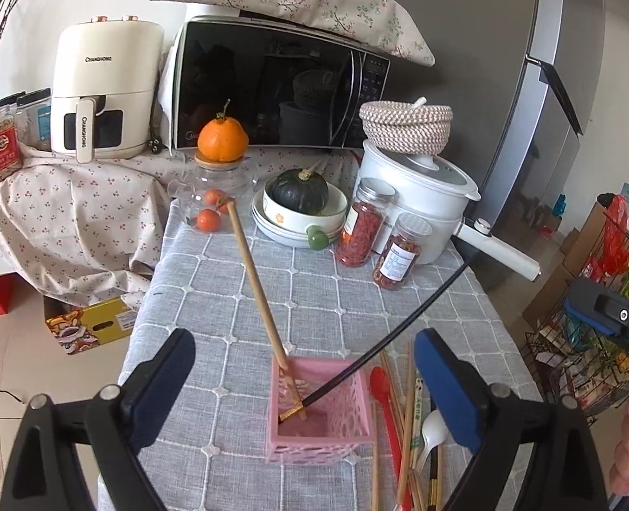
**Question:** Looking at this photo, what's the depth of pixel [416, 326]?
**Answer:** 41.5 centimeters

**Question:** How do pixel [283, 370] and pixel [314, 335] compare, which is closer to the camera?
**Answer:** pixel [283, 370]

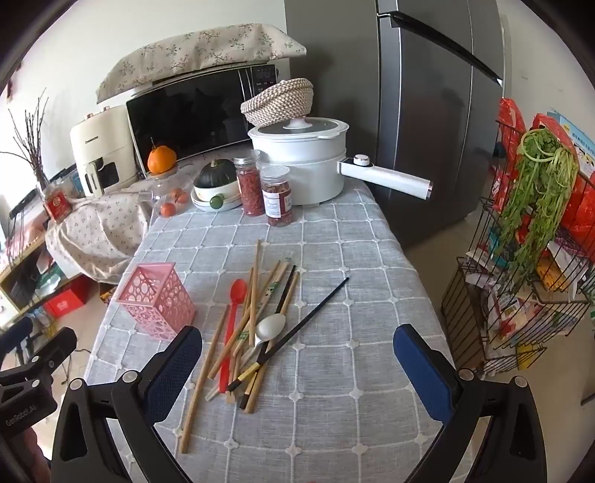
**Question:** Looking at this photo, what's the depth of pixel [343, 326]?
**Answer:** 31.0 centimeters

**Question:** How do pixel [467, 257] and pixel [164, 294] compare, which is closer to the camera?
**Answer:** pixel [164, 294]

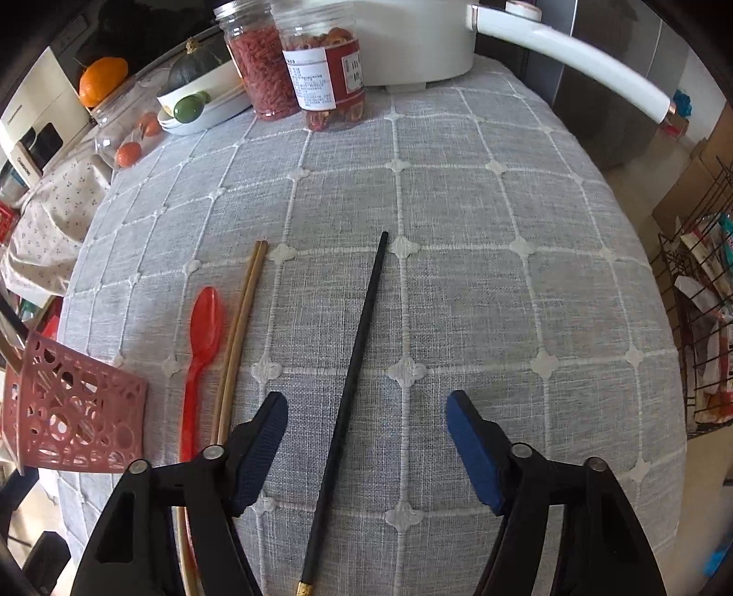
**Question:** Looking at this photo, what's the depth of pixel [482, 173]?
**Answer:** 16.8 centimeters

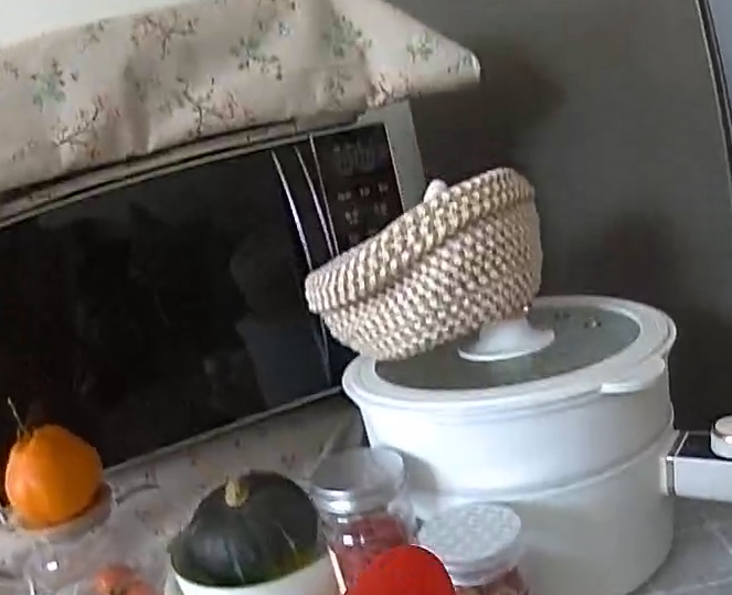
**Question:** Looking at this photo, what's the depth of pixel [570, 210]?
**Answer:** 70.9 centimeters

